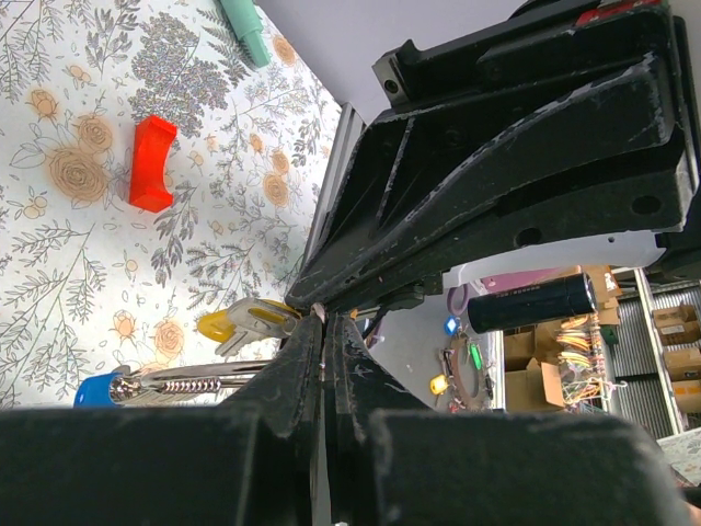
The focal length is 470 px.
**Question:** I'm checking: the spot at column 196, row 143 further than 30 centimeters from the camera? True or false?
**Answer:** True

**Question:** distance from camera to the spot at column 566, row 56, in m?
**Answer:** 0.132

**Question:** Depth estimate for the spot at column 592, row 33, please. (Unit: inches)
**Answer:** 4.9

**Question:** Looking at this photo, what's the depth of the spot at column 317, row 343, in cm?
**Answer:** 11.4

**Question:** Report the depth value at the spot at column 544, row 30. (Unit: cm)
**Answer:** 14.0

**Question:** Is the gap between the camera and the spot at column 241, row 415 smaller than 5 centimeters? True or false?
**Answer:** True

